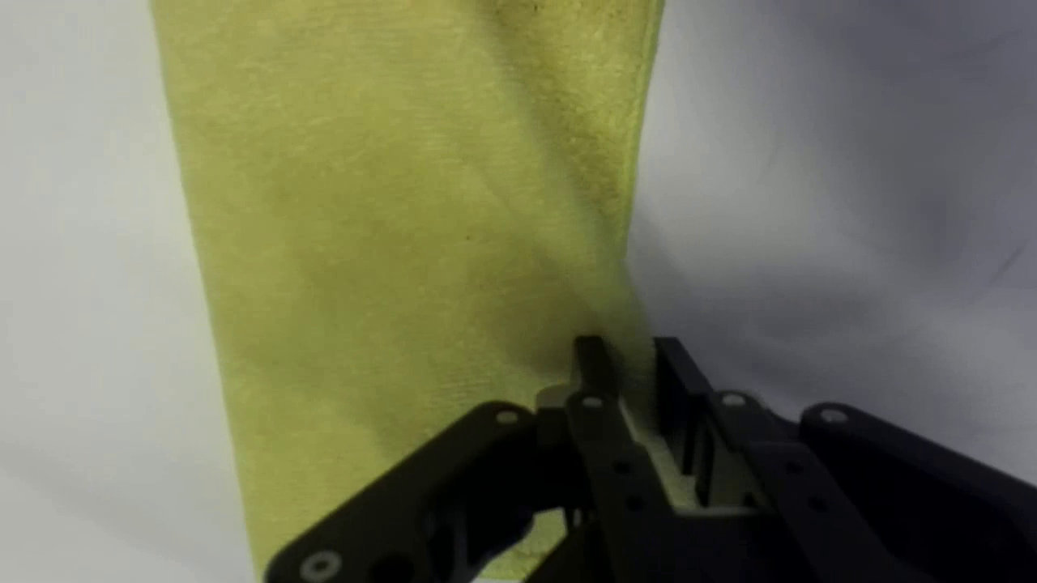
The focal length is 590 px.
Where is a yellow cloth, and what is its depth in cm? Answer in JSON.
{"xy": [405, 130], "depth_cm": 16.0}
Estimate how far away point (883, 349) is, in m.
0.183
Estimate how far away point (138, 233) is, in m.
0.175
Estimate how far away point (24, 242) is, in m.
0.177
